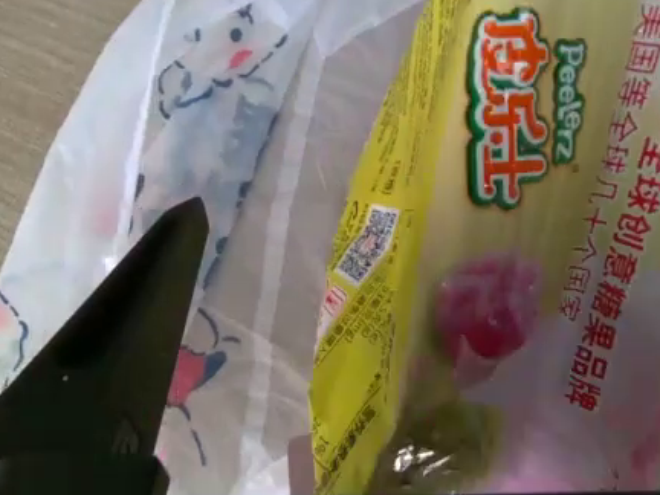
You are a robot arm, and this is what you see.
### What's the 3D distance the spot at pixel (78, 17) to the spot at pixel (64, 301) (cm)? No need to be exact. Tell me briefly.
Around 12 centimeters, point to point.

### How far from the camera would you say the spot at pixel (64, 301) is (cm)? No need to be exact. Answer in a sentence.
It's roughly 19 centimeters from the lens.

### Report the depth value at the spot at pixel (98, 20). (Unit: cm) No need to be exact. Tell me briefly.
About 22 centimeters.

### Tell me the distance from the viewpoint to the spot at pixel (283, 283). (Unit: cm) No need to be exact. Answer in a sentence.
I'd say 20 centimeters.

### Which of these two is further from the camera: the spot at pixel (16, 142), the spot at pixel (84, 211)? Answer in a sentence.
The spot at pixel (16, 142) is farther.

### How far off is the spot at pixel (78, 17) from whoever took this picture (cm)? No need to be exact. Tell me briefly.
Roughly 22 centimeters.

### Tell me the distance between the camera and the spot at pixel (229, 90). (Unit: cm) No need to be exact. Tell me briefly.
Looks like 20 centimeters.

### what is distance between the spot at pixel (16, 142) and the spot at pixel (283, 283)
(Unit: cm) No need to be exact. Tell me briefly.
Looks like 13 centimeters.

